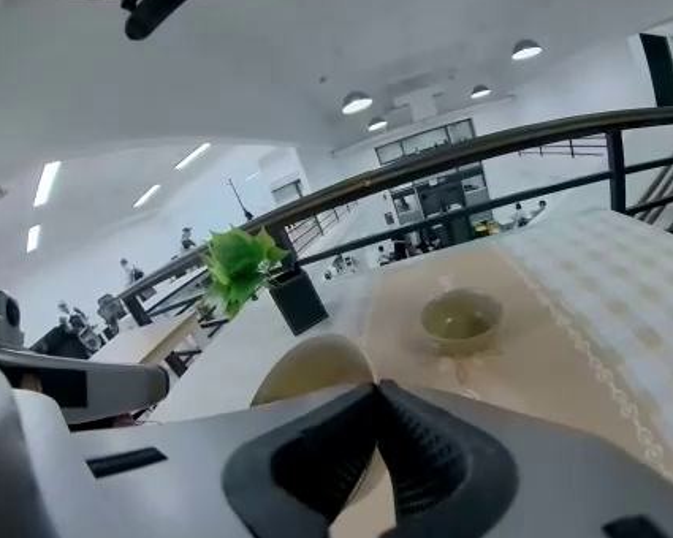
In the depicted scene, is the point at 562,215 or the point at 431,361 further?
the point at 562,215

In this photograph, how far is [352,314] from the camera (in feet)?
1.695

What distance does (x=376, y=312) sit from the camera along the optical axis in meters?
0.484

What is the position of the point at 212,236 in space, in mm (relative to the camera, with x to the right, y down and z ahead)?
(-218, -55, 407)

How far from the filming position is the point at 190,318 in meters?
1.132

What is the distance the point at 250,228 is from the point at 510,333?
0.969 meters

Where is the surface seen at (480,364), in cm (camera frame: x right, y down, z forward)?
(18.2, 12.7, 26.3)

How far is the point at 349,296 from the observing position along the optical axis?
59.9 centimetres

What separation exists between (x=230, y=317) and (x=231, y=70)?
3557 mm

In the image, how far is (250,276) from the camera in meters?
0.405

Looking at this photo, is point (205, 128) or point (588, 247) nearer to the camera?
point (588, 247)

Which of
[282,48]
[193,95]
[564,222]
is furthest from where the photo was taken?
[282,48]

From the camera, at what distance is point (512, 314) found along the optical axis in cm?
30.7

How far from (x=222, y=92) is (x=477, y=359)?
3734 mm

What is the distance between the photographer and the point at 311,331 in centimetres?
52.0

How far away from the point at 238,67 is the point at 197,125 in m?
0.961

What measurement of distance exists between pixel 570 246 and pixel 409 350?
16.62 inches

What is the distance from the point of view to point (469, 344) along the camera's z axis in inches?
10.75

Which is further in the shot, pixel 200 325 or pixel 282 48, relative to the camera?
pixel 282 48

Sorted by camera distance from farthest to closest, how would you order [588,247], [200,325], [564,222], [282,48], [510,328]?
[282,48]
[200,325]
[564,222]
[588,247]
[510,328]

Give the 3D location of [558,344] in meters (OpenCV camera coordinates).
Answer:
(0.278, 0.100, 0.220)

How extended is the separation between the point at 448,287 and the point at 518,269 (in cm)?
14.8

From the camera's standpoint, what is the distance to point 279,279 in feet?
1.757
